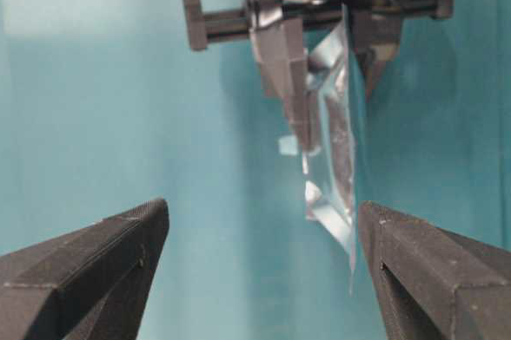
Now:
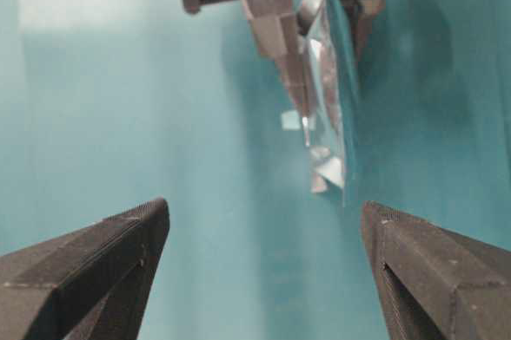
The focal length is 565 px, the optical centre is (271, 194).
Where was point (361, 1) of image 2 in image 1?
[374, 48]
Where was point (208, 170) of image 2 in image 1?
[201, 189]
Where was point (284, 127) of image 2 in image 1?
[281, 151]
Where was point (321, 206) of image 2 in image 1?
[313, 230]
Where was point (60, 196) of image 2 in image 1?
[48, 209]
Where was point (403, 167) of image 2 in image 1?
[396, 195]
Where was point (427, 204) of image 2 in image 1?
hidden
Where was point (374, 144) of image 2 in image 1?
[369, 170]
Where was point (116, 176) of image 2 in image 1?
[106, 191]
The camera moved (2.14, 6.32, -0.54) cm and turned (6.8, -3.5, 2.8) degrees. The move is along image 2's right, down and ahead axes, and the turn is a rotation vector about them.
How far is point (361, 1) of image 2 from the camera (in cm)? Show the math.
Same point in image 1: (374, 48)
Lens distortion: small
Without the rotation = (374, 48) rotated by (-6.8, 3.5, -2.8) degrees = (402, 111)
Disparity in y = 111 - 1 = 110 px
Pixels from centre = 111 - 194 = -83 px
Depth = (focal length * move down - pixels from centre * move ahead) / disparity = (565 * 6.32 - (-83) * (-0.54)) / 110 = (3570.8 - 44.82) / 110 = 3525.98 / 110 = 32.1 cm
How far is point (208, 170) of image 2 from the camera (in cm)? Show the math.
Same point in image 1: (201, 189)
Lens distortion: small
Without the rotation = (201, 189) rotated by (-6.8, 3.5, -2.8) degrees = (237, 259)
Disparity in y = 259 - 170 = 89 px
Pixels from centre = 259 - 194 = 65 px
Depth = (focal length * move down - pixels from centre * move ahead) / disparity = (565 * 6.32 - 65 * (-0.54)) / 89 = (3570.8 - (-35.1)) / 89 = 3605.9 / 89 = 40.5 cm
